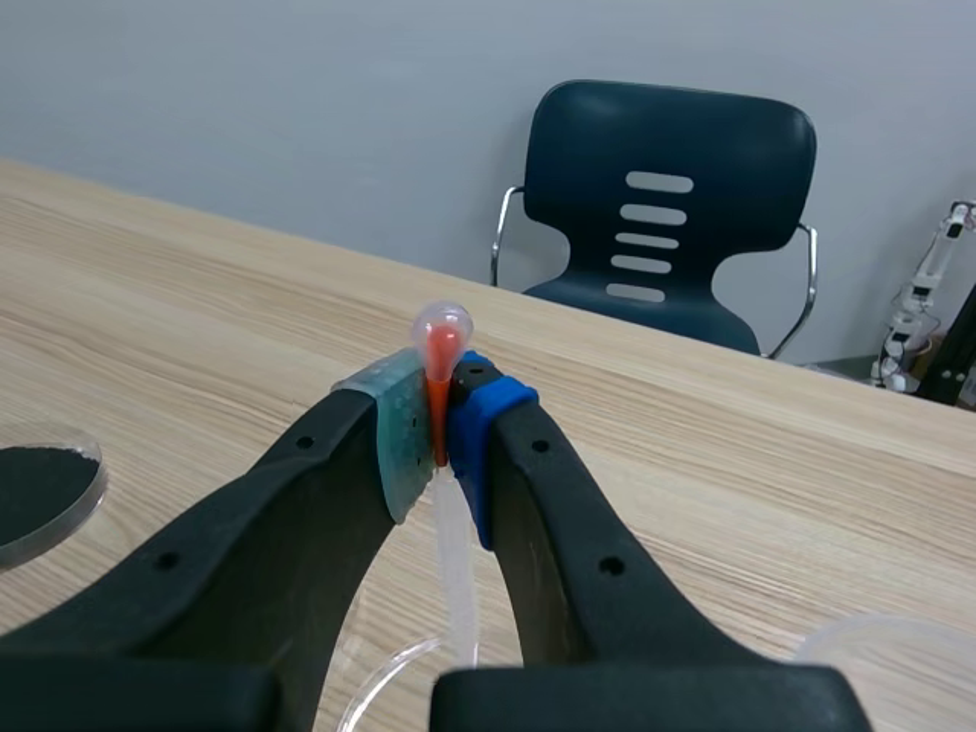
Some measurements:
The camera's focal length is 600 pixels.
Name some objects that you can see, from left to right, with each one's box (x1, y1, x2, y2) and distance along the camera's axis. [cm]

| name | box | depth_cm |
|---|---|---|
| petri dish with black powder | [0, 422, 107, 572] | 28.7 |
| clear plastic dish | [336, 633, 522, 732] | 22.1 |
| dark blue chair | [491, 81, 817, 358] | 95.3 |
| clear plastic dish | [796, 616, 976, 732] | 23.4 |

